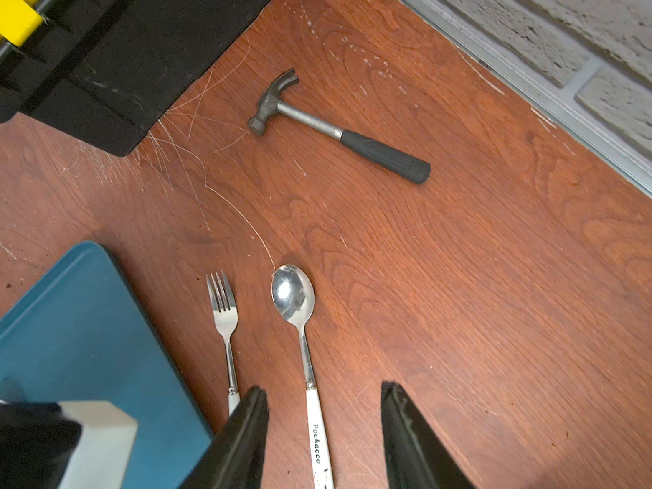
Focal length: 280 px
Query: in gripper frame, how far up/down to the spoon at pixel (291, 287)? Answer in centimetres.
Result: down 4.6
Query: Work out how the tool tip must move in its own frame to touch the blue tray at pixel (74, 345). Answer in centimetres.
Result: left 25.8, down 12.3 and forward 14.5
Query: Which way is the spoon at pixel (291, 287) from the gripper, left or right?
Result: left
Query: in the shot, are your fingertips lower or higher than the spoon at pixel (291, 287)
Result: lower
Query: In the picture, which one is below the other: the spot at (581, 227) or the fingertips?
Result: the fingertips
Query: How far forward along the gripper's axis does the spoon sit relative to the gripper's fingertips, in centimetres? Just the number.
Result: 13.1
